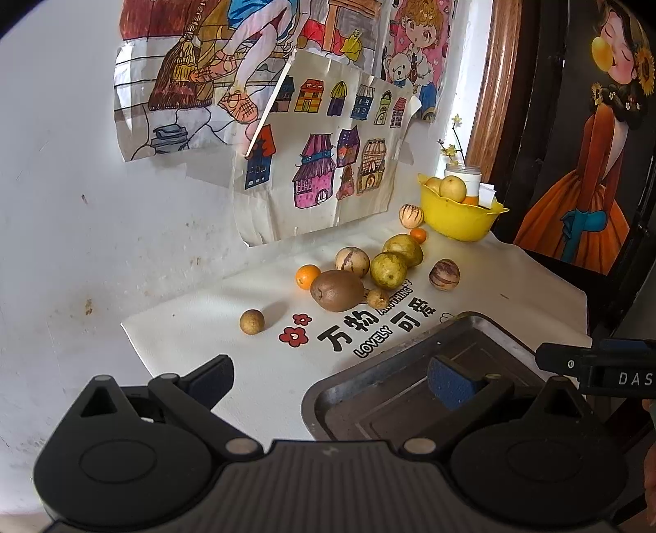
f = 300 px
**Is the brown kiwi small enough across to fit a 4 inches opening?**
yes

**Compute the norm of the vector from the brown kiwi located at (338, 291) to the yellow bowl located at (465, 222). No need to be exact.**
Straight line: 15 inches.

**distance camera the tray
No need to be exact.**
It's 11 inches away.

